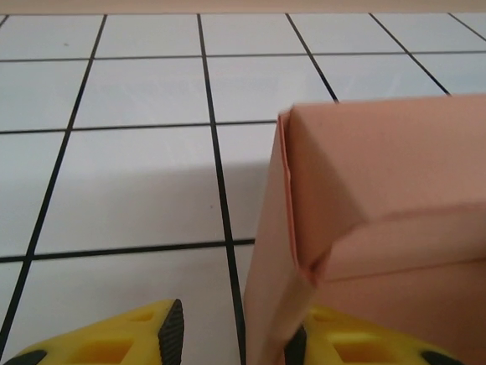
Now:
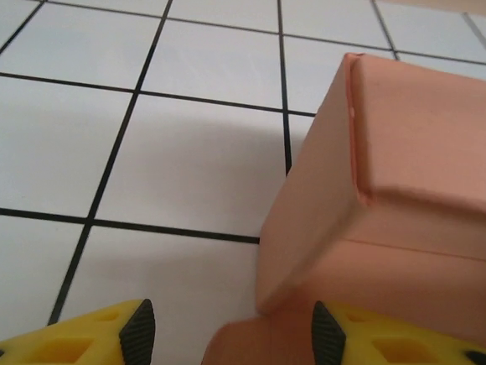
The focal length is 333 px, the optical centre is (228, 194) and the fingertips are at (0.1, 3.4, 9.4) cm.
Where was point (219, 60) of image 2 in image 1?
[147, 89]
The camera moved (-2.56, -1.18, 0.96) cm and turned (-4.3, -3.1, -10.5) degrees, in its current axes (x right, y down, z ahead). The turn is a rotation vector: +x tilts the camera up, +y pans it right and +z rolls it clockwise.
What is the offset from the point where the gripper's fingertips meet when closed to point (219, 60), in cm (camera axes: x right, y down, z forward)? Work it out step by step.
In image 1: (147, 89)
Lens distortion: small
Corrected for the turn = (147, 89) rotated by (4.3, 3.1, 10.5) degrees = (187, 50)
Parallax in x = 187 - 219 = -32 px
Pixels from centre = 187 - 228 = -41 px
Depth = (focal length · move right - pixels from centre · move ahead) / parallax = (333 · (-2.56) - (-41) · 0.96) / (-32) = (-852.48 - (-39.36)) / (-32) = -813.12 / (-32) = 25.4 cm
Right of the camera = (x - centre x) · depth / focal length = (219 - 228) · 25.4 / 333 = -0.7 cm
Down from the camera = (y - centre y) · depth / focal length = (60 - 194) · 25.4 / 333 = -10.2 cm
From the fingertips = (right, down, depth) - fingertips = (-0.7, -10.2, 25.4) - (0.1, 3.4, 9.4) = (-0.8, -13.6, 16.0) cm
Between the fingers? no
